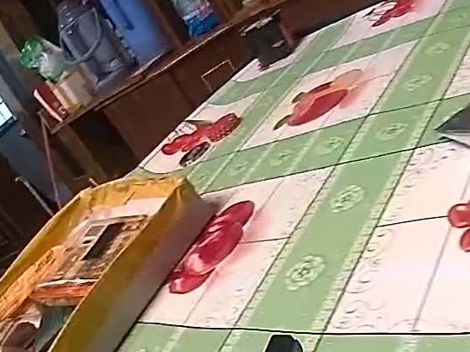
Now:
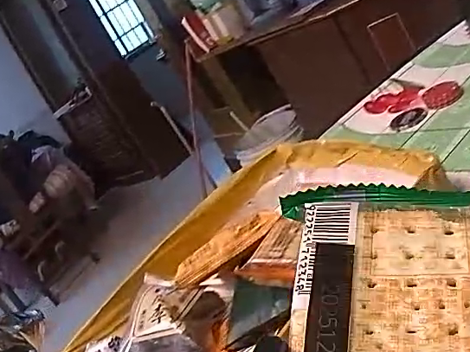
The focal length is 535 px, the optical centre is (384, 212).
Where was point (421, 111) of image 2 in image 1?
[204, 145]
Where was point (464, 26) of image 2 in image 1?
[256, 62]
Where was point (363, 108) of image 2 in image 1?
[160, 151]
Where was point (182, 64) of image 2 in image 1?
[39, 136]
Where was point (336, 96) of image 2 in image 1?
hidden
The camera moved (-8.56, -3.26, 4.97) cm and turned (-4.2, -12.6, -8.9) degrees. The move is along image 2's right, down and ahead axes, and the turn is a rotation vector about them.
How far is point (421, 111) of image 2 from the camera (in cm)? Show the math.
Same point in image 1: (204, 145)
Lens distortion: too large to triangulate
Depth ≈ 49.3 cm
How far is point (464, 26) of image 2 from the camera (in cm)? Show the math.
Same point in image 1: (256, 62)
Lens distortion: too large to triangulate
Depth ≈ 66.0 cm
